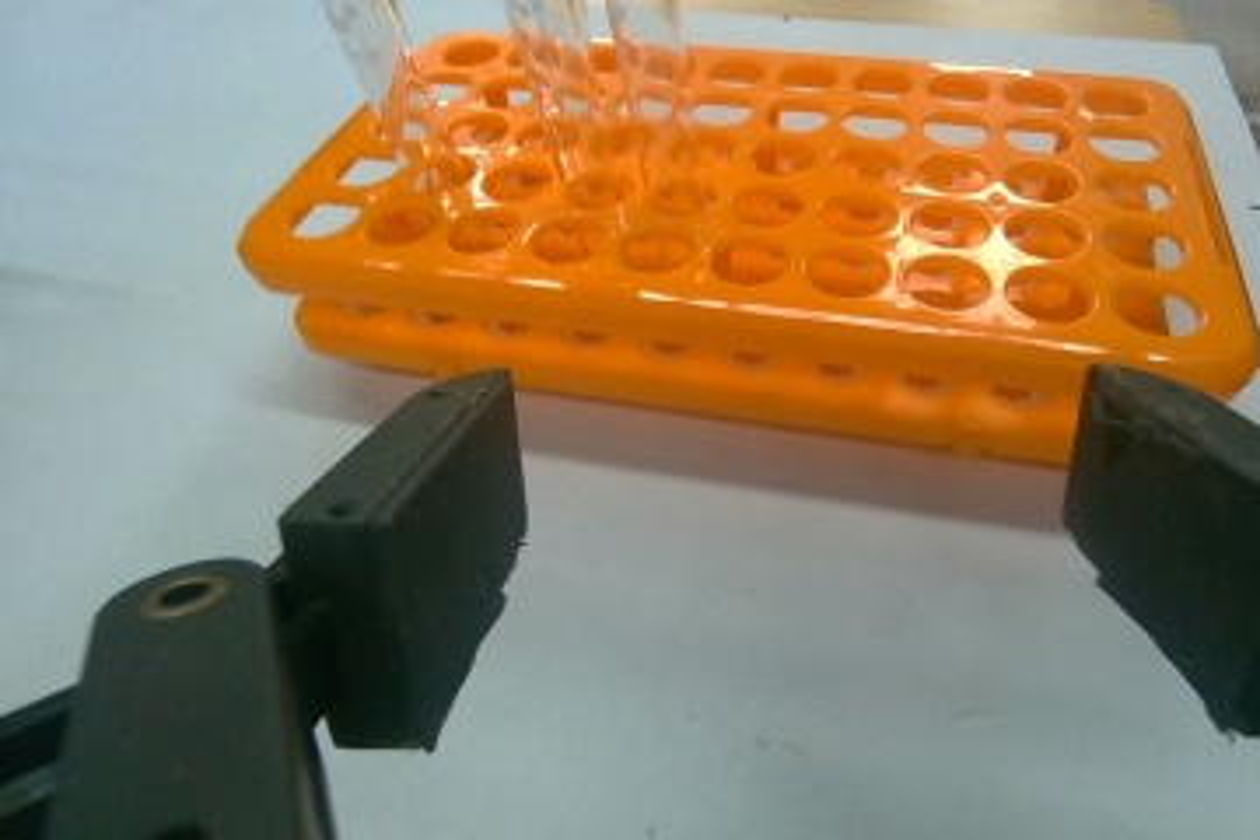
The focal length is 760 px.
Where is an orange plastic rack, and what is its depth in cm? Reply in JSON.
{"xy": [950, 243], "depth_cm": 18.2}
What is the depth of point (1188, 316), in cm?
16.6
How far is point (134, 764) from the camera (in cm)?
4.9
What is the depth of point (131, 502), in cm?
19.7
